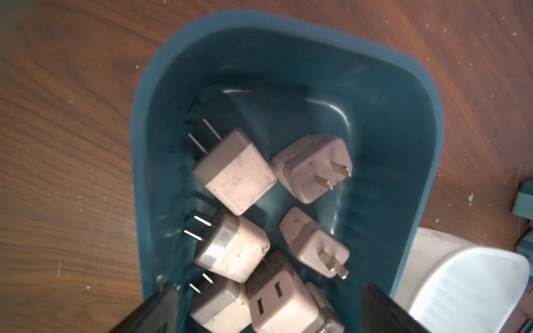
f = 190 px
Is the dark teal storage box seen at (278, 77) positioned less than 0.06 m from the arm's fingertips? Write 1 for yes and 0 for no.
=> 0
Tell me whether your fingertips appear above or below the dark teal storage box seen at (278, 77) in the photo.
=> below
